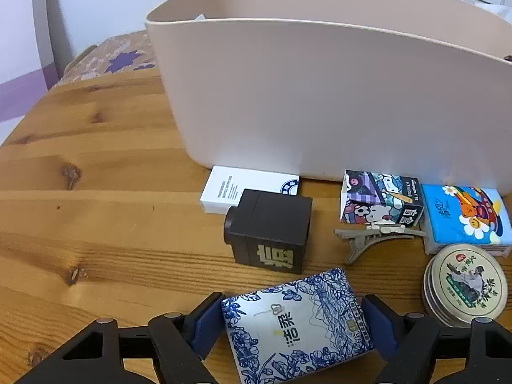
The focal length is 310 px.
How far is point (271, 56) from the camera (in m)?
0.131
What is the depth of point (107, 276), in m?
0.170
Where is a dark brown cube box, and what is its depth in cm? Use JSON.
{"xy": [271, 232], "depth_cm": 15.6}
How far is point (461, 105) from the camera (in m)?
0.140
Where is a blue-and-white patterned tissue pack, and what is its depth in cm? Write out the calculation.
Pixel: (296, 324)
Edges: (230, 347), (361, 309)
Size in pixels = √((361 − 230)² + (347 − 309)²) = 136 px
Real size ≈ 6.0 cm
Depth = focal length × real size ÷ size in pixels = 310 × 6.0 ÷ 136 = 13.7 cm
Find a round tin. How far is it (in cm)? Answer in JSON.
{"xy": [465, 286], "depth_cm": 15.0}
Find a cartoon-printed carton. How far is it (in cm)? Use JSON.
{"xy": [380, 203], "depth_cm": 18.1}
